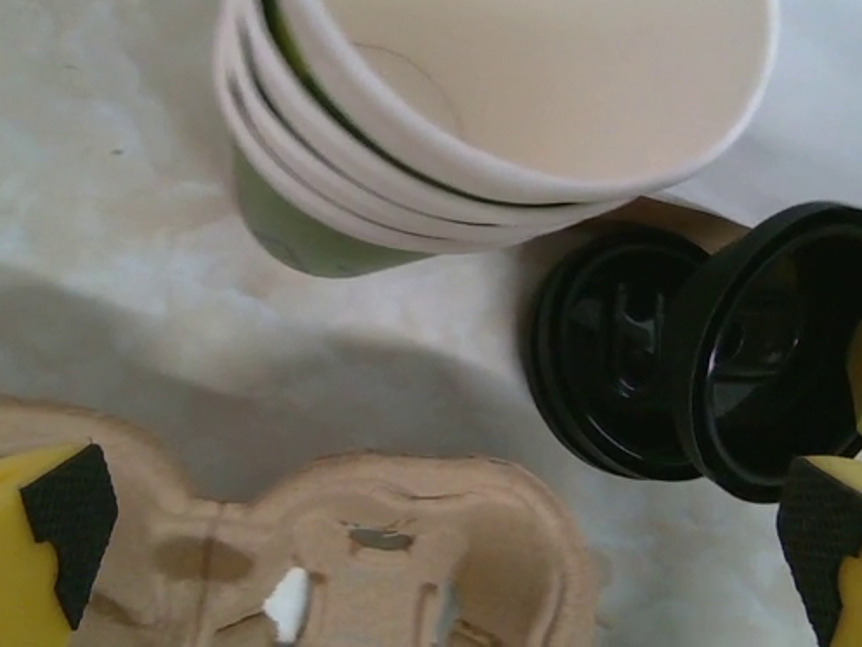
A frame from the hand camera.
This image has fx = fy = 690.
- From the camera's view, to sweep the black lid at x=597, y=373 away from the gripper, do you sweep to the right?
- Yes
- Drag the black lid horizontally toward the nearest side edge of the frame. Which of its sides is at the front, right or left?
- Right
